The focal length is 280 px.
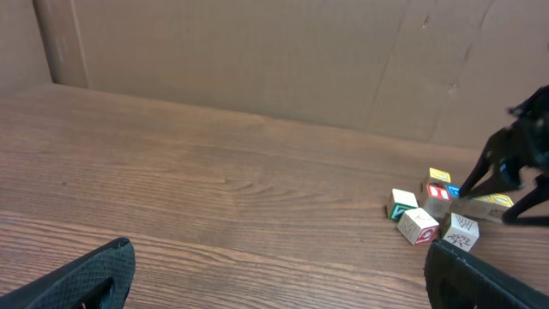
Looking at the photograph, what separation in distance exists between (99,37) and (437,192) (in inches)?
27.38

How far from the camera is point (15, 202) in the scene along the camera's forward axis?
31.7 centimetres

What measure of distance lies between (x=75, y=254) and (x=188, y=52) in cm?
43.6

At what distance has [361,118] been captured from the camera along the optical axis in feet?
1.991

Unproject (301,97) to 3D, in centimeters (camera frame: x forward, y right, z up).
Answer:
(59.7, 5.6, 12.4)

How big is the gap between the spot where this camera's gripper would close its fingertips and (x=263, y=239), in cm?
23.1

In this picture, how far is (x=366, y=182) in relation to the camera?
0.446 meters

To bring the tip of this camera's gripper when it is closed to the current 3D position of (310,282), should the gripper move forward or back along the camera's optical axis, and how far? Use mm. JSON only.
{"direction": "forward", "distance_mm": 182}

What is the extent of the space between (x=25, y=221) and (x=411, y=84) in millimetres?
642

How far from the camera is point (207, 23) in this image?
0.545 metres

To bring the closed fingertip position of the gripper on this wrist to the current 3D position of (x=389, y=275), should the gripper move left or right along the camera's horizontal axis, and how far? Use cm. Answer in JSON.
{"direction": "right", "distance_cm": 12.4}

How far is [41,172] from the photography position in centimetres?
36.8

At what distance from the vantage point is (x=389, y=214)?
375 mm

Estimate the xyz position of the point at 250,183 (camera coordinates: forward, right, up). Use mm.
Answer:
(406, -36, -40)

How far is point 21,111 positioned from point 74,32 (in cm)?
19.9

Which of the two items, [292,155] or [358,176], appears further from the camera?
[292,155]

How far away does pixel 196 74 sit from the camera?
1.961 ft

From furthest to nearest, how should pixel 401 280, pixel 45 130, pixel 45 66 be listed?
pixel 45 66
pixel 45 130
pixel 401 280

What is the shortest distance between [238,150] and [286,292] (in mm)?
266

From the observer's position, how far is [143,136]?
1.578 feet

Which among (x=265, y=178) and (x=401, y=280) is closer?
(x=401, y=280)

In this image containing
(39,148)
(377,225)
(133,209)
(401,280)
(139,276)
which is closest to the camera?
(139,276)

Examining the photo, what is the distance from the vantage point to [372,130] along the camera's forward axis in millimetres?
620

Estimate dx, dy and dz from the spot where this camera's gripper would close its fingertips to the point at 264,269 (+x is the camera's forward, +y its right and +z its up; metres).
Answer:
(0.189, -0.010, -0.082)

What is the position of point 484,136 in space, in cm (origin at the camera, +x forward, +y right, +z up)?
(60.2, 45.6, 4.0)

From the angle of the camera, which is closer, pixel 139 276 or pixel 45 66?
pixel 139 276

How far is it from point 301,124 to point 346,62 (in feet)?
0.513
